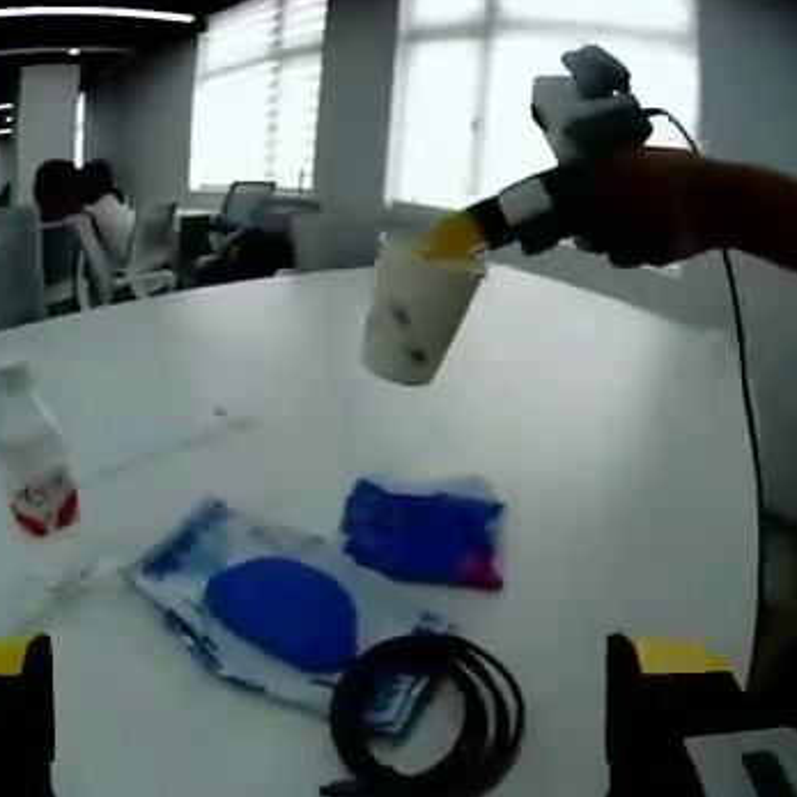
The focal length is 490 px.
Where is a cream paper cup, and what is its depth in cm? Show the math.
Pixel: (419, 313)
Opposite edges: (370, 289), (458, 328)
Span in pixels = √((458 − 370)² + (328 − 289)²) = 96 px
Real span ≈ 5.9 cm
Depth = focal length × real span ÷ span in pixels = 490 × 5.9 ÷ 96 = 30.1 cm
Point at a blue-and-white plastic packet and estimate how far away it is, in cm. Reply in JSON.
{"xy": [256, 602], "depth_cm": 30.4}
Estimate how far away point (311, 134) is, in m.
3.287
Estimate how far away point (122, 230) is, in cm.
222.8
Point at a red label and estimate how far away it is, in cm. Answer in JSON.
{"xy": [44, 499], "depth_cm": 25.6}
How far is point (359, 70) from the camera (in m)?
2.742
